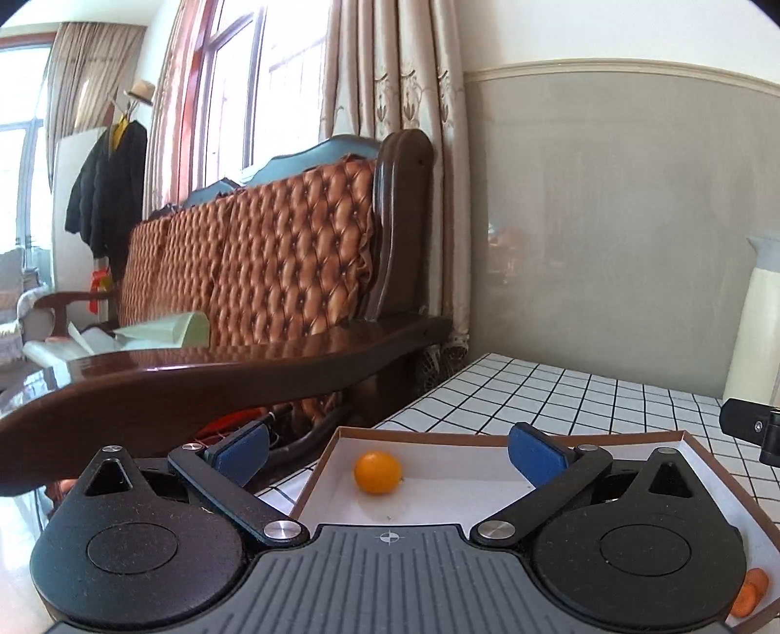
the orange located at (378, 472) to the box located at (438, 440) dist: 57 millimetres
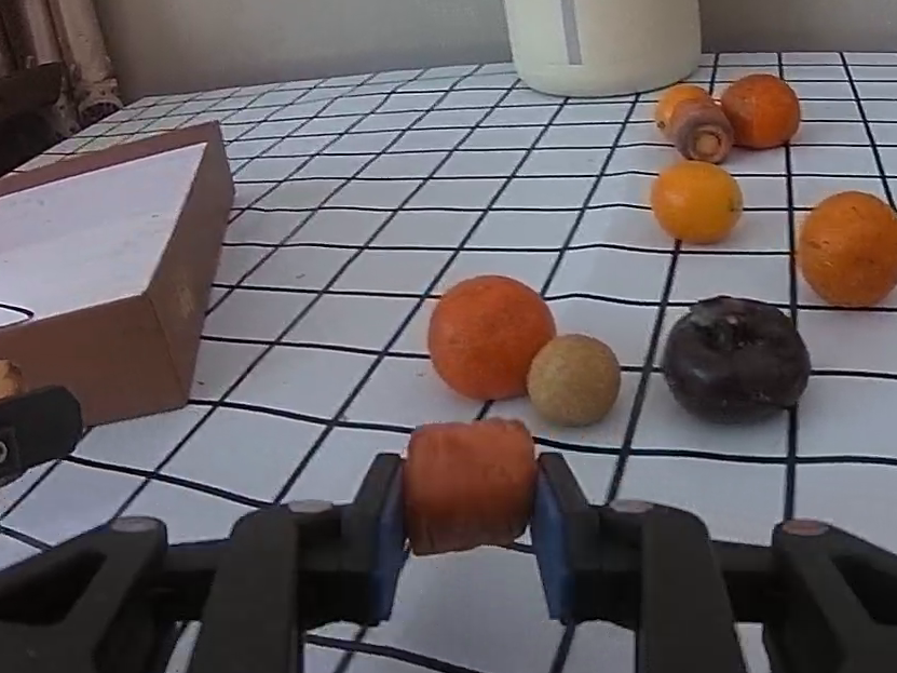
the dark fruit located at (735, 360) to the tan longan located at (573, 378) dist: 46 millimetres
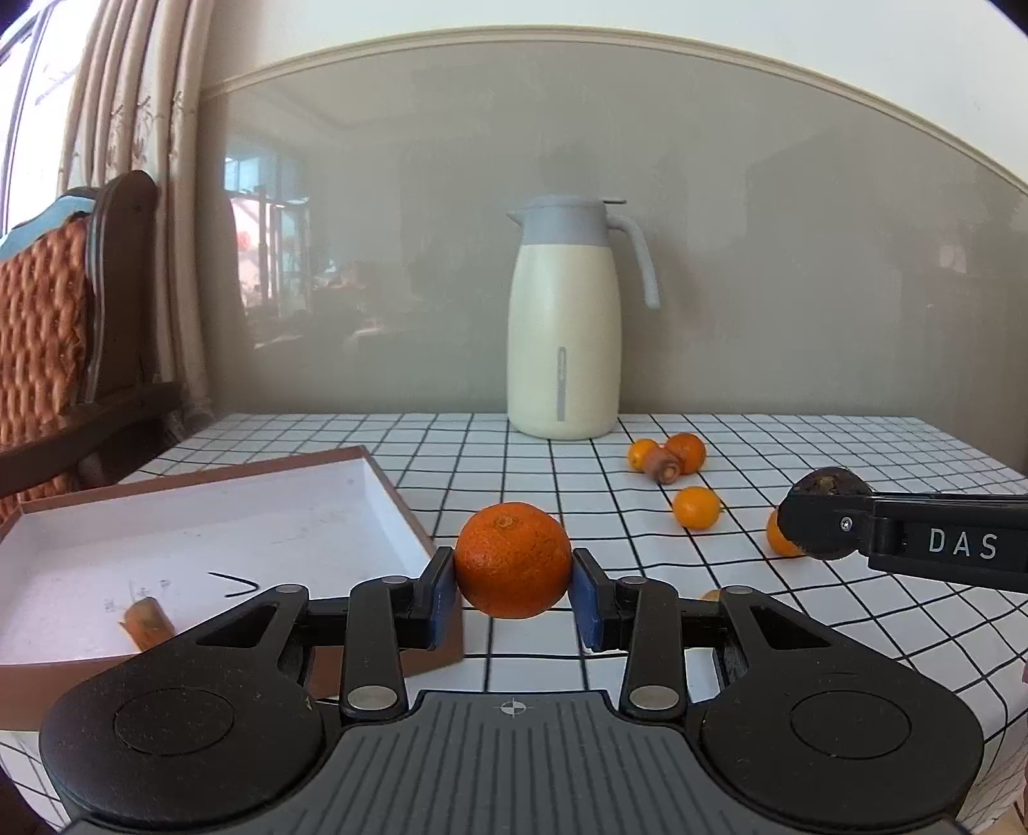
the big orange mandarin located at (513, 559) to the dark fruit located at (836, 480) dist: 135 millimetres
